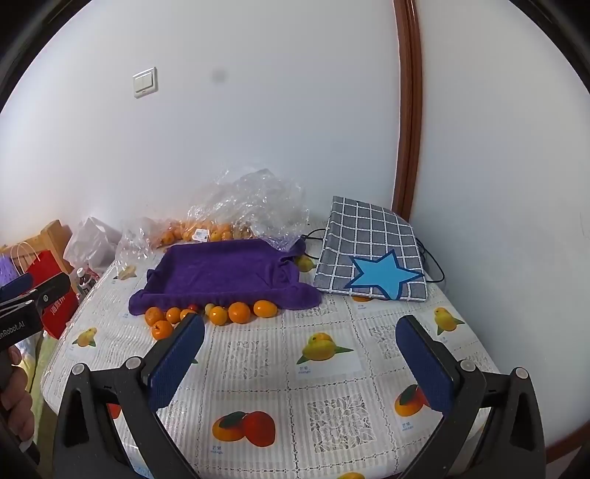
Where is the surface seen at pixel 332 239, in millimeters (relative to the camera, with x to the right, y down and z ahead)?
(78, -26, 538)

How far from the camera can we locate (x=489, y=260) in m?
0.36

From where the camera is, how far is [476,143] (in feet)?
1.13

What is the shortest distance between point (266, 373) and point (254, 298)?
0.15 meters

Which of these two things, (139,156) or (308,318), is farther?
(139,156)

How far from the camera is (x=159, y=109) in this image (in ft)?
1.61

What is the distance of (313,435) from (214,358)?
0.19 metres

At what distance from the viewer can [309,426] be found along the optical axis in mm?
225

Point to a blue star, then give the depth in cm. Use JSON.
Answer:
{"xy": [385, 275], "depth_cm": 45.0}

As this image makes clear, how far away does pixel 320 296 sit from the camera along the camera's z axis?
1.395 feet

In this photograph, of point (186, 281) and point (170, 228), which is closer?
point (186, 281)

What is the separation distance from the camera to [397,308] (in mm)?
396

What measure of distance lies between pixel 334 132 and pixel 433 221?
0.39 metres

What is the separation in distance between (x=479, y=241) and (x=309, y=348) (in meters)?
0.43

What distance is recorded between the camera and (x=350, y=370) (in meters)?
0.29

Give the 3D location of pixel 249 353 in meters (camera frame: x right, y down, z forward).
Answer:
(-0.079, 0.163, 0.327)

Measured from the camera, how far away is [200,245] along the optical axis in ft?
1.83

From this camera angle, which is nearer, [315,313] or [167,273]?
[315,313]

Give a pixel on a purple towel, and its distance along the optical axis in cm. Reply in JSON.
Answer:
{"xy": [225, 275], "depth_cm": 49.5}
